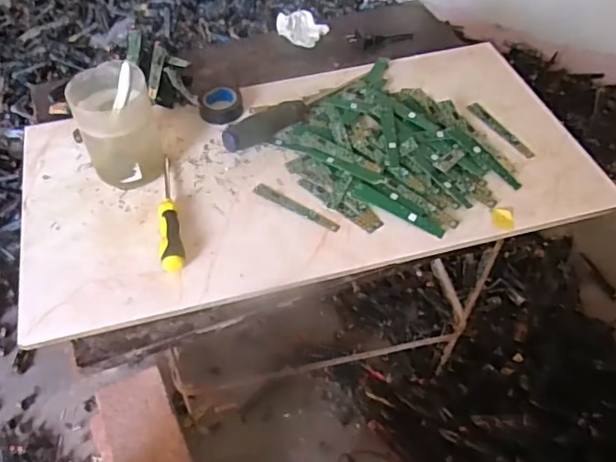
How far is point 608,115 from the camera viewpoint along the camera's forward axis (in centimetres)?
122.1

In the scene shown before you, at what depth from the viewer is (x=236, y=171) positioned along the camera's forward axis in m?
0.575

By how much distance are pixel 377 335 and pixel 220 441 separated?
12.17 inches

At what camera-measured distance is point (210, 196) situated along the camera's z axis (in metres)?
0.552

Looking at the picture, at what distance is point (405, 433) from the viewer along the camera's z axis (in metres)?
0.828

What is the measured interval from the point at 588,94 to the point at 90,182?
1101 millimetres

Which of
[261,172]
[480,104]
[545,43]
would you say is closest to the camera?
[261,172]

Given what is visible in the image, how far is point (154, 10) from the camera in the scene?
142.4cm

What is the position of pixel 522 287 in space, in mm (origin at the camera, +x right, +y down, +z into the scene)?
(359, 95, 940)

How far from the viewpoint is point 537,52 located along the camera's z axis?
4.183 ft

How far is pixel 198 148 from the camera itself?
0.595 m

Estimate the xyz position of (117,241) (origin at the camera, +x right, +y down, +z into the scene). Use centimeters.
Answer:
(-18.0, 1.0, 51.4)

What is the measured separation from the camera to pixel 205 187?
1.836ft

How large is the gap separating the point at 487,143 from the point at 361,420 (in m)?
0.467

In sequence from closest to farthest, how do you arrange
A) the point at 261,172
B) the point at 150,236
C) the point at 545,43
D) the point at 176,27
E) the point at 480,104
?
the point at 150,236 < the point at 261,172 < the point at 480,104 < the point at 545,43 < the point at 176,27

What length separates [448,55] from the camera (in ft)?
2.269

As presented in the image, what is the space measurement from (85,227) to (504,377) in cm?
62.2

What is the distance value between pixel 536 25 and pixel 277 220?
0.996 metres

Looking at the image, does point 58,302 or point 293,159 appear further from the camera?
point 293,159

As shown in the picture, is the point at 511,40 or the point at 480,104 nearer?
the point at 480,104

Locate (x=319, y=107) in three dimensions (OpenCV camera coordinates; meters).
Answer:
(0.012, -0.138, 0.626)

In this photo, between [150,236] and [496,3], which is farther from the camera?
[496,3]
